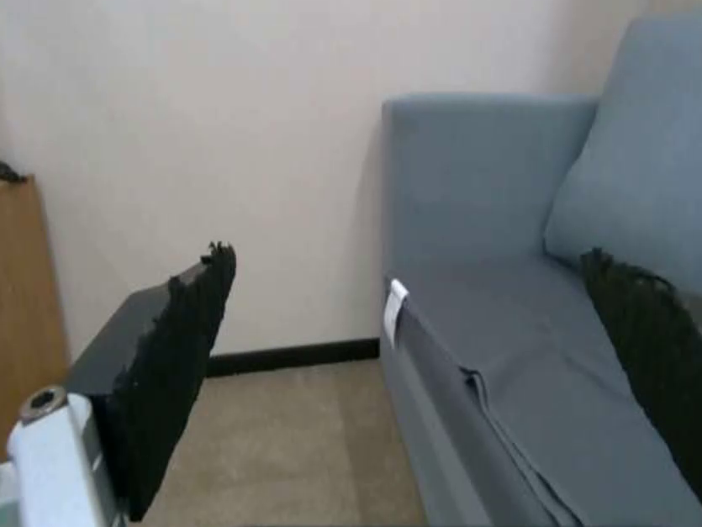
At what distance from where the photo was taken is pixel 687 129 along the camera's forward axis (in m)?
0.678

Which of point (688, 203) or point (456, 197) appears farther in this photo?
point (456, 197)

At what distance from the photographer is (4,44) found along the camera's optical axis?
93.1 cm

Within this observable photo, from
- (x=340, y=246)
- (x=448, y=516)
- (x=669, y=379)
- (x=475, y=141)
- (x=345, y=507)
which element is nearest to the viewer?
(x=669, y=379)

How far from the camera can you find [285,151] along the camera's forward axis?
106.7 cm

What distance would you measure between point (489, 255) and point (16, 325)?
1.050 metres

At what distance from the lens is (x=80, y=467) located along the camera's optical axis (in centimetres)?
6.3

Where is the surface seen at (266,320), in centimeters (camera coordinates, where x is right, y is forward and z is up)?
(-23.6, 115.6, -12.0)

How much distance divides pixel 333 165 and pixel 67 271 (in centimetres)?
69.4

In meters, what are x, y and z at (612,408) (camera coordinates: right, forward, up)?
(0.315, 0.474, -0.132)

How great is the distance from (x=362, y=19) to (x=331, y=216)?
1.264 ft

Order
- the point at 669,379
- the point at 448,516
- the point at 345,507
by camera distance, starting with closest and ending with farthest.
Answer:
the point at 669,379 < the point at 448,516 < the point at 345,507

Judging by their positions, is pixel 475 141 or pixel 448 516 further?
pixel 475 141

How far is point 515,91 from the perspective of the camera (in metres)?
1.112

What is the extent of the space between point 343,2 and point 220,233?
539 mm

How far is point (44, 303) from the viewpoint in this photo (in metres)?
0.977

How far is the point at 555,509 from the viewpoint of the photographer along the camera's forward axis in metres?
0.368

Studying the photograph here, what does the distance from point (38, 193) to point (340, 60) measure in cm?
74.8

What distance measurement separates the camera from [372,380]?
1.142m

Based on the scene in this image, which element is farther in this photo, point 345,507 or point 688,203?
point 345,507

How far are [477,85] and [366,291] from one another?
0.529m

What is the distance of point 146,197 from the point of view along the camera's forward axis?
40.95 inches

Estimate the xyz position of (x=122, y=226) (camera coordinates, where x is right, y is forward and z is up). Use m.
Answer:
(-0.571, 1.046, 0.070)
